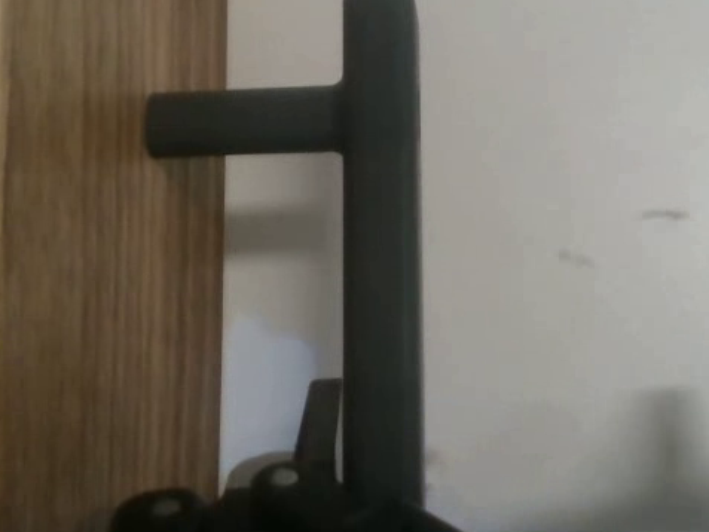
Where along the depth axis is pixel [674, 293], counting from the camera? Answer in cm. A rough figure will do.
about 23 cm
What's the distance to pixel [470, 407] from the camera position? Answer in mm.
about 238 mm
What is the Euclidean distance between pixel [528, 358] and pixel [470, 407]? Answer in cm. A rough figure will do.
about 2 cm
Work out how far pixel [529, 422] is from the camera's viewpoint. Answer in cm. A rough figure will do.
about 24 cm
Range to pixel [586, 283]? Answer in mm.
about 237 mm
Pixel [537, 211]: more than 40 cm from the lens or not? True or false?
false
